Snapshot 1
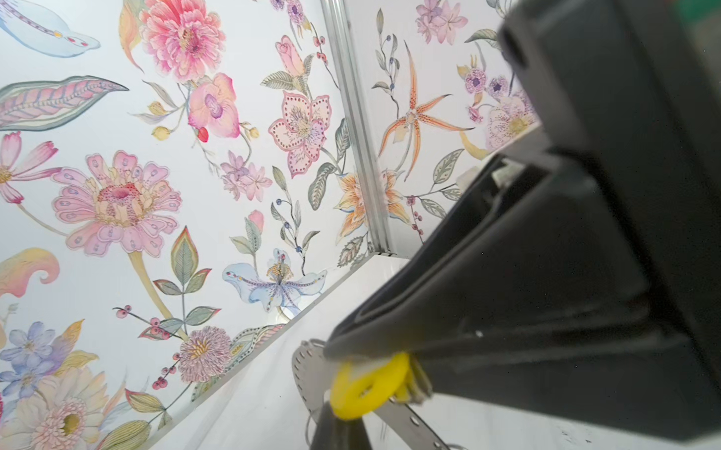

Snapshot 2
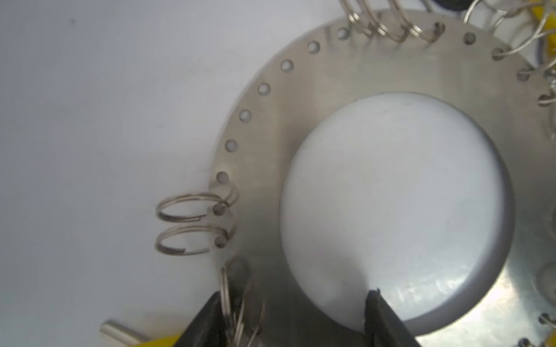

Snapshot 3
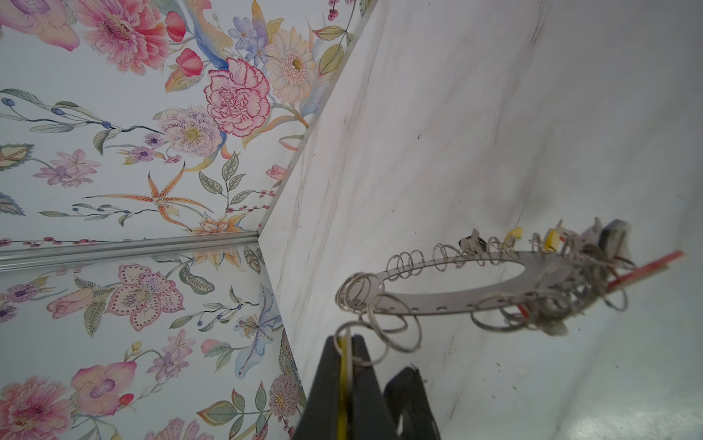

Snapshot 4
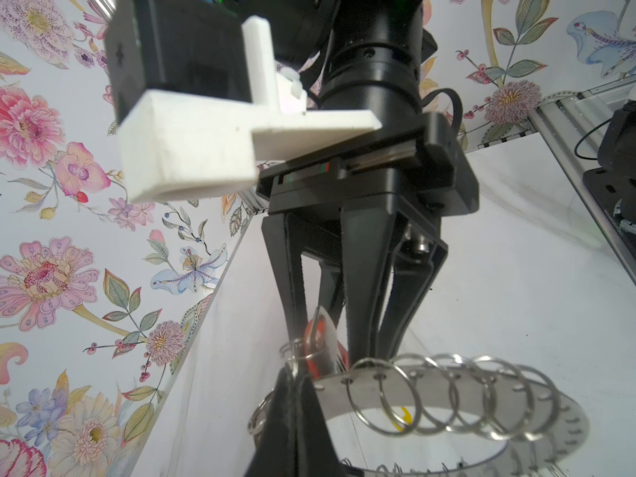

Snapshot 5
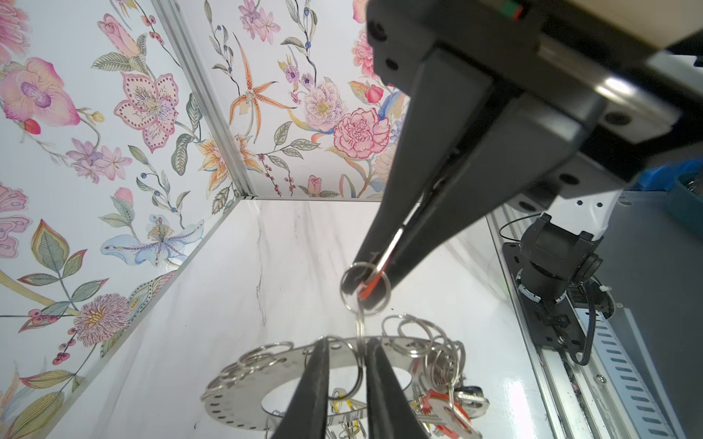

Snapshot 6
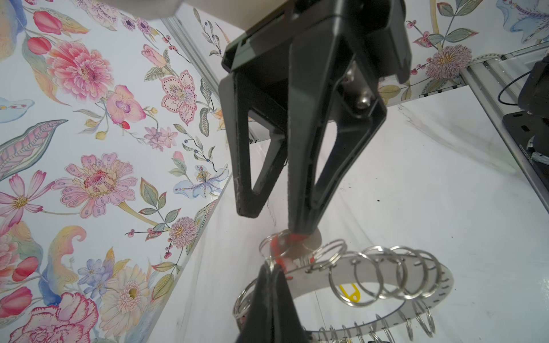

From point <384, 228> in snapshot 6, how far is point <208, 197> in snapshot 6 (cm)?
58.0

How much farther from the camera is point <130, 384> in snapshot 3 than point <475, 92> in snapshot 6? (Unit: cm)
7.7

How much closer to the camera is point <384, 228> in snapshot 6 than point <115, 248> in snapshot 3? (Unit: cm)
27.9

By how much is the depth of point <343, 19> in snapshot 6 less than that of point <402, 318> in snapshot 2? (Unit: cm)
2.7

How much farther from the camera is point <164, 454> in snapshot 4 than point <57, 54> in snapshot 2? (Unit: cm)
35.0

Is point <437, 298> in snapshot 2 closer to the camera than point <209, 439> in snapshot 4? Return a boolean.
True

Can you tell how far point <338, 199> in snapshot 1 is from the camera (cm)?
77.0

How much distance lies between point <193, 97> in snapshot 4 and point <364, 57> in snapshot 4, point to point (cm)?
10.8

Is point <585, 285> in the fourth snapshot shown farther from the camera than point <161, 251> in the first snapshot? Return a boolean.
False

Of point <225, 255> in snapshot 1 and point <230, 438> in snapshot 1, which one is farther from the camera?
point <225, 255> in snapshot 1

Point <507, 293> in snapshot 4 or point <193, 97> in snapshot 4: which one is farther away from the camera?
point <507, 293> in snapshot 4

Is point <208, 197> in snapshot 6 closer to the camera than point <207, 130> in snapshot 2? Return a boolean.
False

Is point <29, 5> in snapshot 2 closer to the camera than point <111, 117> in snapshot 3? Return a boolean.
True

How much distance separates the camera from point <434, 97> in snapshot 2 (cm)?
8.8

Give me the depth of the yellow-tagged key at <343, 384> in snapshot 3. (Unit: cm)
7.2

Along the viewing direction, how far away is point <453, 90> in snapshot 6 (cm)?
47.4

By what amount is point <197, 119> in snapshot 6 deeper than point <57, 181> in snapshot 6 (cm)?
30.4

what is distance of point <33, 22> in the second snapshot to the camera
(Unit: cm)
9.8

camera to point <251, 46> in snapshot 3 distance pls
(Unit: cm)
45.2

